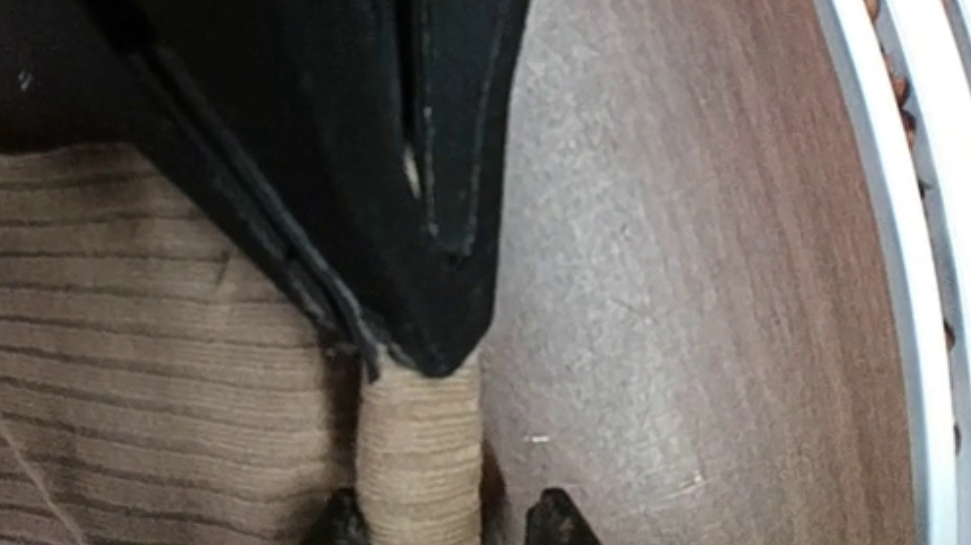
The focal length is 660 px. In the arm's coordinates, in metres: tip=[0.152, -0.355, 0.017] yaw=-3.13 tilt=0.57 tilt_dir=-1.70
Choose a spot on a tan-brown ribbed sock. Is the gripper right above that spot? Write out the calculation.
Tan-brown ribbed sock: pixel (49, 368)
Where the gripper would land: (449, 518)
Error right in the image ≈ -0.068 m
Error up in the image ≈ 0.020 m
Image right, in the arm's axes = (cos(yaw), sin(yaw)) = (cos(-3.13), sin(-3.13)) = (-1.000, -0.012)
Image up, in the arm's axes = (-sin(yaw), cos(yaw)) = (0.012, -1.000)
Move = error right × image right + error up × image up = -0.068 × (-1.000, -0.012) + 0.020 × (0.012, -1.000) = (0.068, -0.019) m
Target = tip + move = (0.152, -0.355) + (0.068, -0.019) = (0.220, -0.374) m
Distance to move = √(0.068² + (-0.019)²) = 0.071 m
Lined up (within 0.02 m)? 0.071 ≥ 0.02, so no
